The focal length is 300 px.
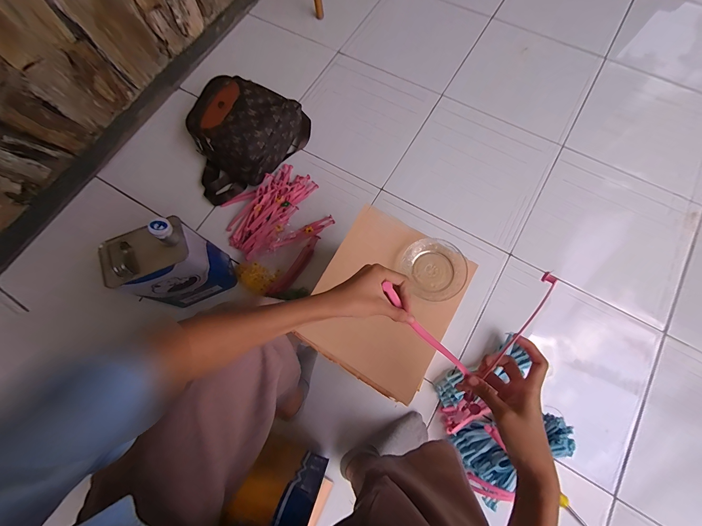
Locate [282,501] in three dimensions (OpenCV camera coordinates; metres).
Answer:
(-0.105, 0.364, 0.458)

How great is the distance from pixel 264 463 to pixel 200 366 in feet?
1.450

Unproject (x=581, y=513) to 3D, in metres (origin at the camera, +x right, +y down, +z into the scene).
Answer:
(0.488, 0.530, 0.632)

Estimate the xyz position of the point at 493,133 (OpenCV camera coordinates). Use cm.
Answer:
(43.2, -39.1, 90.2)

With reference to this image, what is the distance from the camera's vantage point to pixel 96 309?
3.286 feet

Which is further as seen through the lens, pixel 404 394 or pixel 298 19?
pixel 298 19

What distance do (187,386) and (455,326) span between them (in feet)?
1.988

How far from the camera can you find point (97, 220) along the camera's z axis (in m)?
0.917

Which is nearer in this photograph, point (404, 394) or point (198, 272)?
point (404, 394)

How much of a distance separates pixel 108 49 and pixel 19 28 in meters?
0.180

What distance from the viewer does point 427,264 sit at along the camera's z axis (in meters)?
0.542

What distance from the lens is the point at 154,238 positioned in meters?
0.596

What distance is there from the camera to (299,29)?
114.7 cm

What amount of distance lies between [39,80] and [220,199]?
0.466 metres

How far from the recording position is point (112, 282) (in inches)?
22.39

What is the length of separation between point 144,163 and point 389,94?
785mm

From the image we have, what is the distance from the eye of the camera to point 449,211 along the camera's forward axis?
1.036m

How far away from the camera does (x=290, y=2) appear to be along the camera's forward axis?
111.2cm

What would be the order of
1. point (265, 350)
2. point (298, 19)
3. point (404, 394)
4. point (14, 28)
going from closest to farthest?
1. point (265, 350)
2. point (404, 394)
3. point (14, 28)
4. point (298, 19)

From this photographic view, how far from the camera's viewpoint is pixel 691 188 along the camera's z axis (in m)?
0.841

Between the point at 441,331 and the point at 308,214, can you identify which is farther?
the point at 308,214

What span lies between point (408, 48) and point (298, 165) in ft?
1.936

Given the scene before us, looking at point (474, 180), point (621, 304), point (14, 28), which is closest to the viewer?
point (14, 28)
